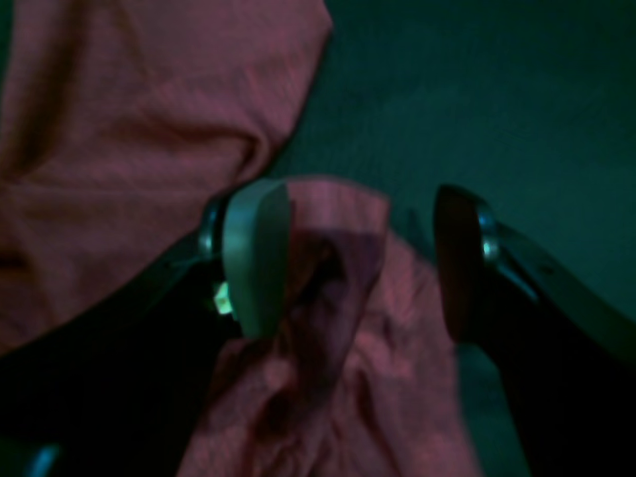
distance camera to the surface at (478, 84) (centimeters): 15.3
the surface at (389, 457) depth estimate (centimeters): 15.3
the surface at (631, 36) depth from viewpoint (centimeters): 15.3
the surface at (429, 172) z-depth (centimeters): 15.4
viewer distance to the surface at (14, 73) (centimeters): 14.6
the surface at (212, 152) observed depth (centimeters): 14.9
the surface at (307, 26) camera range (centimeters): 14.7
